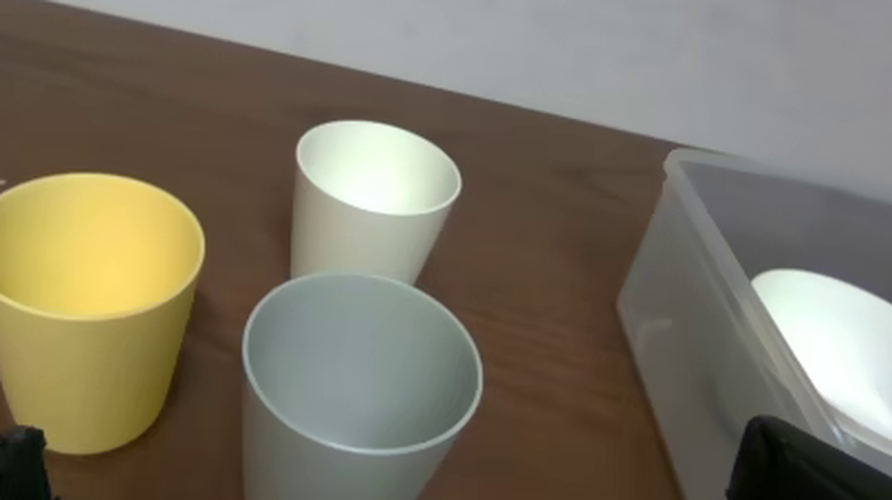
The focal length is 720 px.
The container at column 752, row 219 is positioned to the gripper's right.
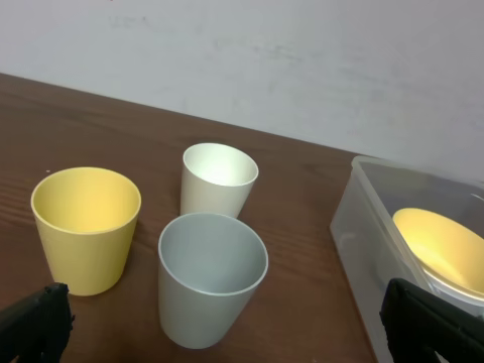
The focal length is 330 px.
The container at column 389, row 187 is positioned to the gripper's right.
